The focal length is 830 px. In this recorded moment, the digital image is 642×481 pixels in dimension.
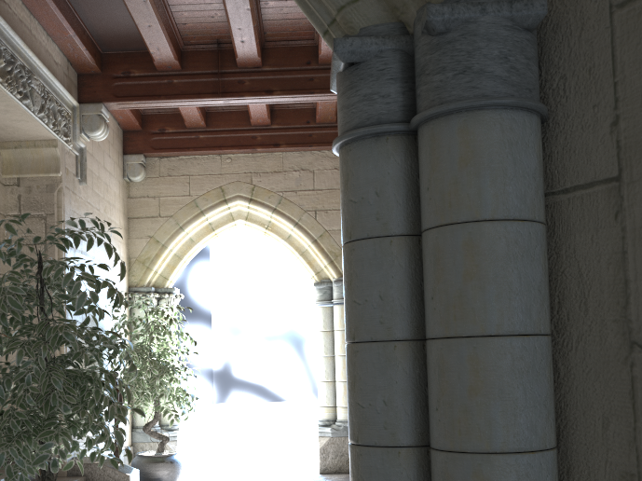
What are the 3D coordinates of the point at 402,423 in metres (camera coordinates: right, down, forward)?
(0.18, 0.40, 1.78)

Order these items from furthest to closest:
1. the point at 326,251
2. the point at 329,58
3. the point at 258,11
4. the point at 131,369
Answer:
the point at 326,251
the point at 329,58
the point at 258,11
the point at 131,369

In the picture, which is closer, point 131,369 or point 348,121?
point 348,121

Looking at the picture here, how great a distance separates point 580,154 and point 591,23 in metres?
0.26

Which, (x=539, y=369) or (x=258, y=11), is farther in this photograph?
(x=258, y=11)

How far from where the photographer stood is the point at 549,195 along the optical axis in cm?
183

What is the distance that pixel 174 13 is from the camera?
5571mm

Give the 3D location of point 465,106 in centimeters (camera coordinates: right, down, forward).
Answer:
(29, -27, 171)

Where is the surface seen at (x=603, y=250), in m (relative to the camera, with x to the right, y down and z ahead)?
(0.57, 0.02, 1.69)

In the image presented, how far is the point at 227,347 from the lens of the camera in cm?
927

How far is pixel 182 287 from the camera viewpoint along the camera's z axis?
936cm

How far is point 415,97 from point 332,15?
285 mm

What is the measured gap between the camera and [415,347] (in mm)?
1808

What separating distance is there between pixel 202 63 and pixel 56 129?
125cm

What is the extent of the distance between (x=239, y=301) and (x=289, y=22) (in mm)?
4206

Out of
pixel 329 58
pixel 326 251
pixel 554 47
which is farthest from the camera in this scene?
pixel 326 251

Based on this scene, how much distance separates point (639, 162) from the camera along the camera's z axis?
163cm

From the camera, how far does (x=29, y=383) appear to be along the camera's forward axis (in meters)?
2.89

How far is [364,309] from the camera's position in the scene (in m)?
1.85

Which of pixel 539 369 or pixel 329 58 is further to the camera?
pixel 329 58

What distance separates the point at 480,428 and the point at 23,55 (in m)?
4.09

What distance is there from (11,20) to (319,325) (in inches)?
156

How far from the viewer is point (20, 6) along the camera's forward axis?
4885 mm
